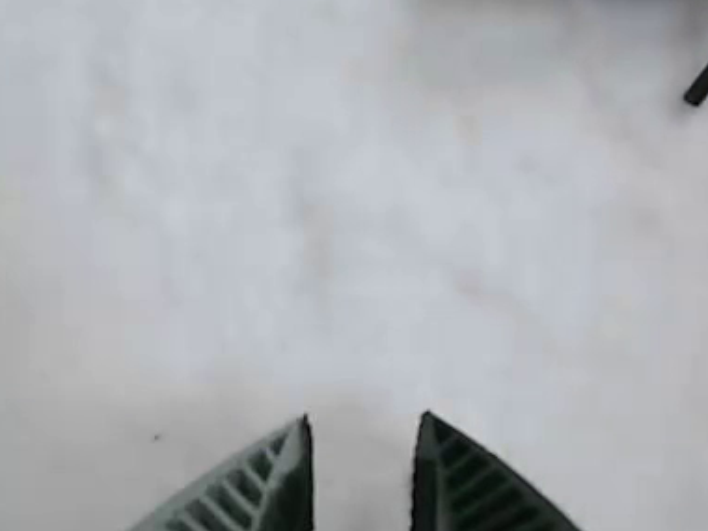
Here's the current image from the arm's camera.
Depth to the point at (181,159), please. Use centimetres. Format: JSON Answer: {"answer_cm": 15.4}
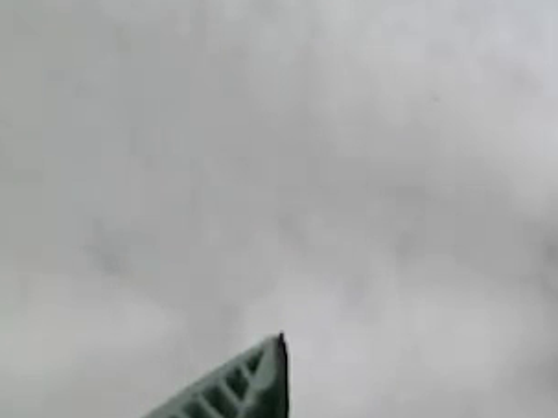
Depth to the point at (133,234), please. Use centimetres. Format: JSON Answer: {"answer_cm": 13.2}
